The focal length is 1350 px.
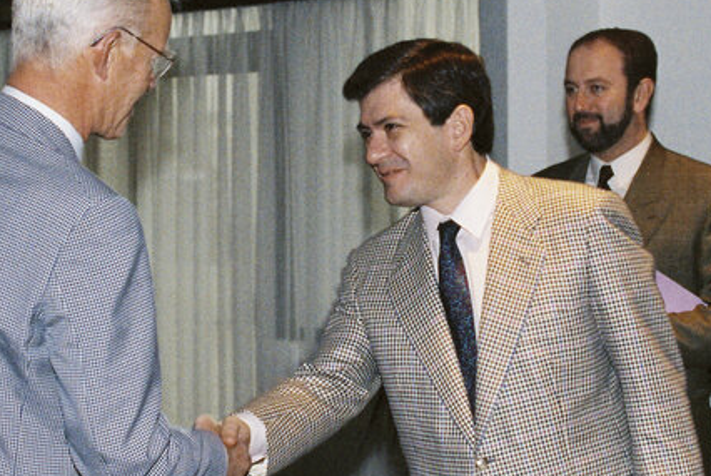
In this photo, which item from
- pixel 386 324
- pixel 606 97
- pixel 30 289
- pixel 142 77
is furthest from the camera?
pixel 606 97

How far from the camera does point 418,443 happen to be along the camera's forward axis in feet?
8.62

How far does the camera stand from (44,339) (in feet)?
6.39

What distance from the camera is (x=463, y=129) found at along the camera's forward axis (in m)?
2.69

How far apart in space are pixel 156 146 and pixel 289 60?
1.10 meters

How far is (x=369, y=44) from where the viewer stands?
7.12 metres

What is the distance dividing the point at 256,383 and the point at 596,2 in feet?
9.55

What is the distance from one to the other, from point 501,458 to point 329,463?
4.79 m

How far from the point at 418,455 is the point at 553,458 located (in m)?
0.28

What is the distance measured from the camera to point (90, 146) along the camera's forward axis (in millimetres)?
8159

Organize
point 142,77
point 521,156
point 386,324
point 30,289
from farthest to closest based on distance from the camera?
point 521,156 → point 386,324 → point 142,77 → point 30,289

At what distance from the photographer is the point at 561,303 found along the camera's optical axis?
252cm

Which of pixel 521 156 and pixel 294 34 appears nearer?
pixel 521 156

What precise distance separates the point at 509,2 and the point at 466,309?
324 centimetres

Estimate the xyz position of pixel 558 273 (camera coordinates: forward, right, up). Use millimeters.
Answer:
(2530, 373, -65)

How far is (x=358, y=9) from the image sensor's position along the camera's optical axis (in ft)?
23.5

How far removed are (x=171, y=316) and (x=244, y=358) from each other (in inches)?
24.6

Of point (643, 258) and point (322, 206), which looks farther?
point (322, 206)

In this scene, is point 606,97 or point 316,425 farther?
point 606,97

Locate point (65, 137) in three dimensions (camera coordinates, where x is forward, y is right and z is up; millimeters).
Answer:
(2136, -461, 160)

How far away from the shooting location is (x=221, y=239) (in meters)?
7.73

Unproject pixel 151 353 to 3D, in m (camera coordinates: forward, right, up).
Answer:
(2.00, -0.30, -0.17)

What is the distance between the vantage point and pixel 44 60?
2.16 meters
